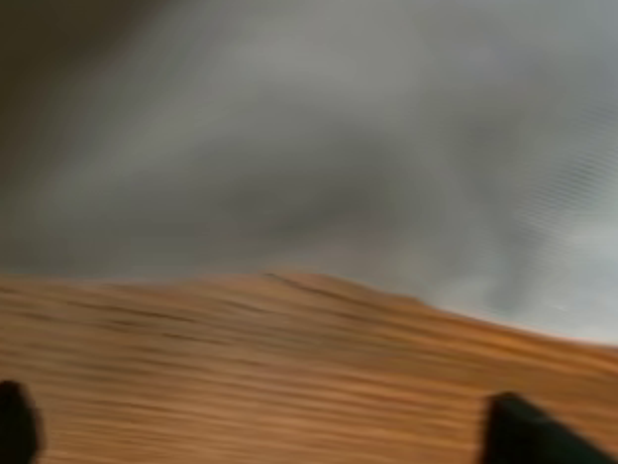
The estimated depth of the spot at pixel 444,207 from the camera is 114 millimetres.
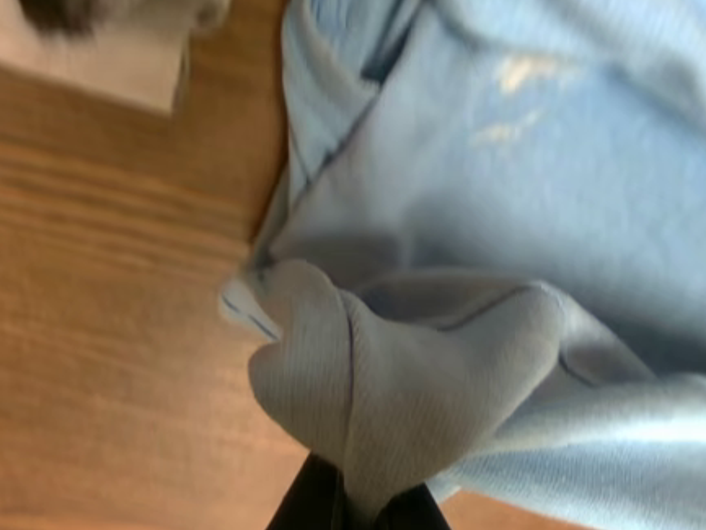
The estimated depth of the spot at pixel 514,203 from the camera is 179 millimetres.
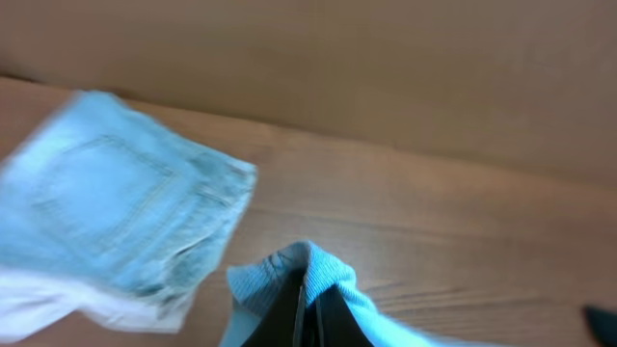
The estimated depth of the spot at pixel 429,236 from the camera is 542 millimetres.
